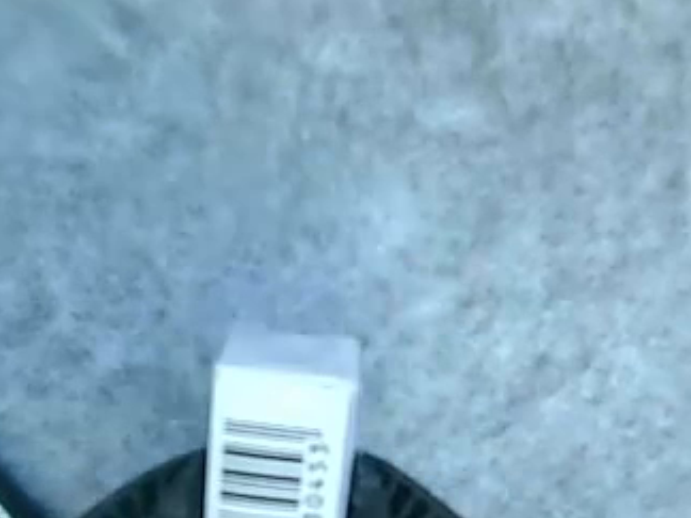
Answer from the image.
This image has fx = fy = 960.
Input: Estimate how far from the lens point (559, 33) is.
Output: 11.9 centimetres
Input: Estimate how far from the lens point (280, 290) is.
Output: 12.8 centimetres
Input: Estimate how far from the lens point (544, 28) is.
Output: 11.9 centimetres
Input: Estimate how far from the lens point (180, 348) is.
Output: 13.0 centimetres
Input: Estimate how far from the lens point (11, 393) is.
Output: 13.2 centimetres
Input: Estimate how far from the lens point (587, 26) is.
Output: 11.9 centimetres
